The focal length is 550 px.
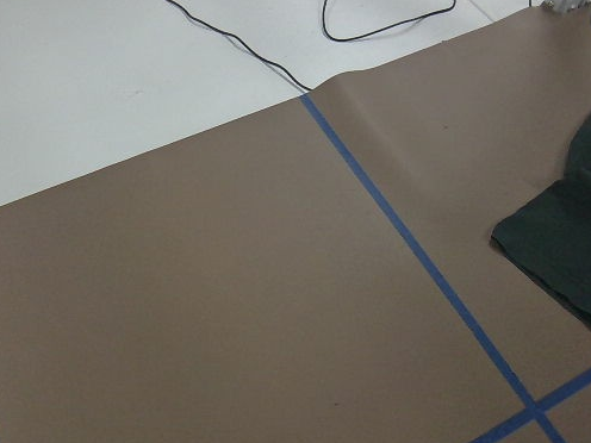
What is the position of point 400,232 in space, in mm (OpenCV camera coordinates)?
(104, 11, 550)

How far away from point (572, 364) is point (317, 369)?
221 mm

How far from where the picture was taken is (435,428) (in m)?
0.45

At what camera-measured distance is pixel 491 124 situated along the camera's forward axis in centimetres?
63.1

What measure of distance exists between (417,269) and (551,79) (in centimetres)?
32.3

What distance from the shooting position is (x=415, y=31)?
0.87m

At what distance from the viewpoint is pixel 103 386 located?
0.46 m

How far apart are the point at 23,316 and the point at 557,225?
1.690 ft

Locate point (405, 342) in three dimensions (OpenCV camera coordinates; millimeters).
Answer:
(97, 107, 491)

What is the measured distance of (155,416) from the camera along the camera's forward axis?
44.9 centimetres

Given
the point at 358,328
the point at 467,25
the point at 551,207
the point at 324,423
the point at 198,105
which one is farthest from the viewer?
the point at 467,25

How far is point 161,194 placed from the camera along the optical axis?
0.56 meters

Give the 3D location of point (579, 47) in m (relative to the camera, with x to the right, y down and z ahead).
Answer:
(0.357, -0.219, 0.706)

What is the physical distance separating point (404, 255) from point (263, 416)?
200 mm

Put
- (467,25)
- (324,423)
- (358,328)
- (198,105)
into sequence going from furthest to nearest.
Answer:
(467,25)
(198,105)
(358,328)
(324,423)

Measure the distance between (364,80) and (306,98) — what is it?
0.245 feet

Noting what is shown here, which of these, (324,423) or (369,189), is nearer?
(324,423)

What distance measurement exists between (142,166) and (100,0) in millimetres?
450

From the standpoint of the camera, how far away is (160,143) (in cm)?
73.1

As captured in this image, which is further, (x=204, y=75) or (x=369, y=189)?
(x=204, y=75)

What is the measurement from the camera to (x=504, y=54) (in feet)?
2.28

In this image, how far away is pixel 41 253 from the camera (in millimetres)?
522

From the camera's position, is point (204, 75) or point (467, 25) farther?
point (467, 25)
